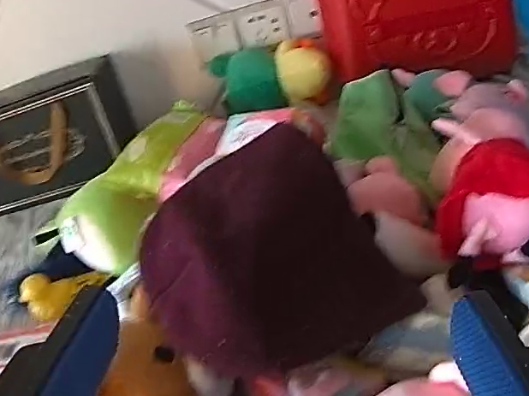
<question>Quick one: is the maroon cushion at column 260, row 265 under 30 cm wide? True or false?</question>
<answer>true</answer>
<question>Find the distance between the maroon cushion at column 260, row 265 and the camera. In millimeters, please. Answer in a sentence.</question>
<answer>The maroon cushion at column 260, row 265 lies at roughly 339 mm from the camera.</answer>
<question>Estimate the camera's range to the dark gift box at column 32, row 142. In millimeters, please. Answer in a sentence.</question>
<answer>From the viewpoint of this photo, the dark gift box at column 32, row 142 is 760 mm away.</answer>
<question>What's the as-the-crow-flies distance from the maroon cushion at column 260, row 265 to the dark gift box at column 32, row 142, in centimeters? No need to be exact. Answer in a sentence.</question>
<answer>From the maroon cushion at column 260, row 265 to the dark gift box at column 32, row 142 it is 57 cm.</answer>
